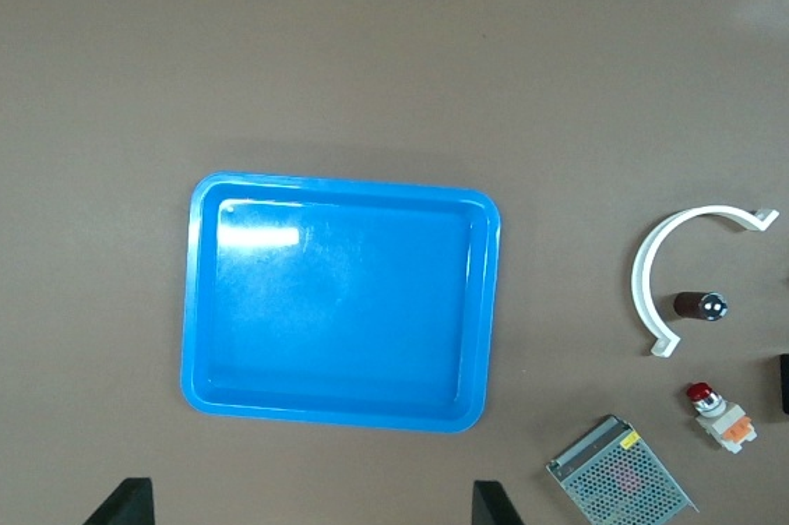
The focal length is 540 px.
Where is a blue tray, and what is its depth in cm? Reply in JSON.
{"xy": [340, 302], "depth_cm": 61.2}
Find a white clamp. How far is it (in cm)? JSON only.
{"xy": [758, 221], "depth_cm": 57.7}
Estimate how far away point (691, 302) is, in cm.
57.9
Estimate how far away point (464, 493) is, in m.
0.626
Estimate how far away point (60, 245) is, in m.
0.610
